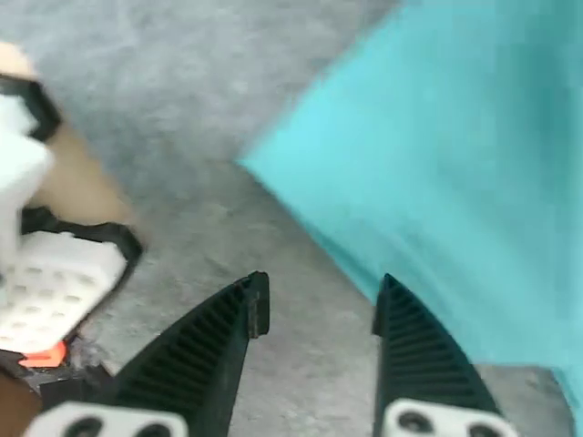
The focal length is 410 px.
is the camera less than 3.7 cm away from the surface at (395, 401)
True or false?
false
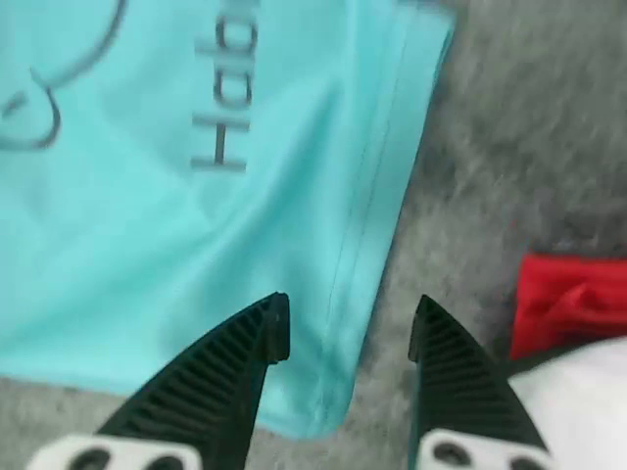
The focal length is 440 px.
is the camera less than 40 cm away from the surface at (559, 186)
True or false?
true
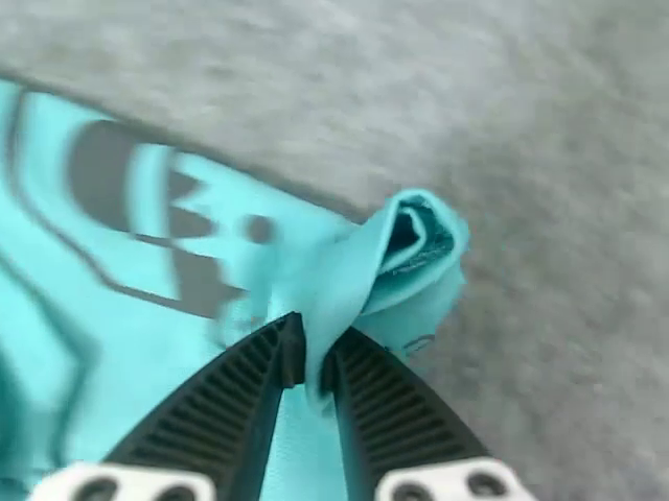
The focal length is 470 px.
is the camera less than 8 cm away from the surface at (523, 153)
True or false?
false
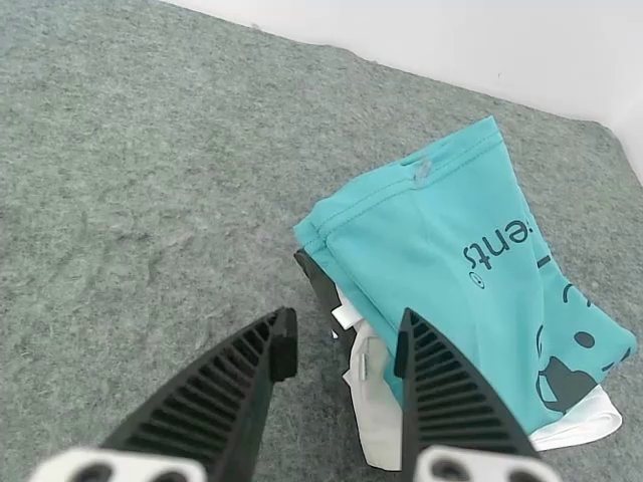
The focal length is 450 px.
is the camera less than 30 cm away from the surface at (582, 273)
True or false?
false
